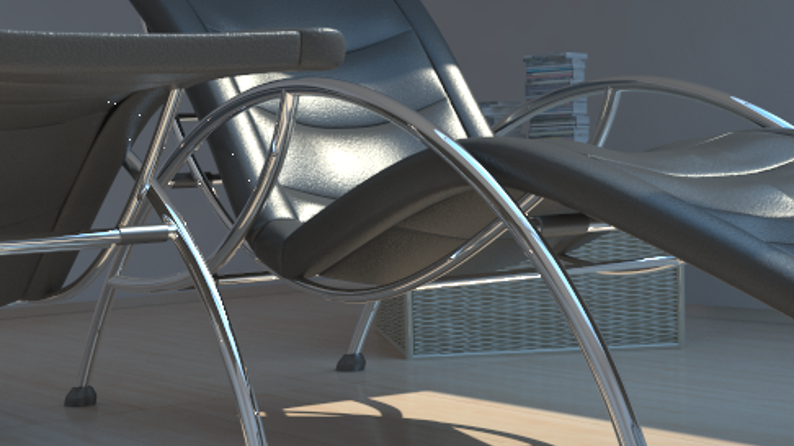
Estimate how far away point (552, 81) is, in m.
3.942
